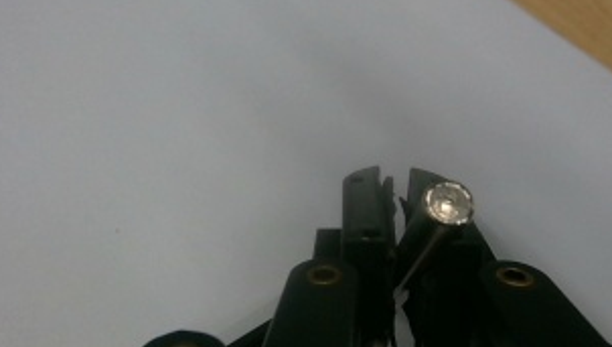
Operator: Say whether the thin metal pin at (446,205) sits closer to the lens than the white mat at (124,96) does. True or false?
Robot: True.
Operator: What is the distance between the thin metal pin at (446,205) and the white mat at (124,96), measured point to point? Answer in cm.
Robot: 11.6 cm.
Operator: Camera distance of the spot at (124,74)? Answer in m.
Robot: 0.153 m.
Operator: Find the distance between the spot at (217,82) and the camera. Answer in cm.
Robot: 15.0 cm.
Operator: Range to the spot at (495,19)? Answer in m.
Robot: 0.159 m.
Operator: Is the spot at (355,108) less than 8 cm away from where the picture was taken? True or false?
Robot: False.
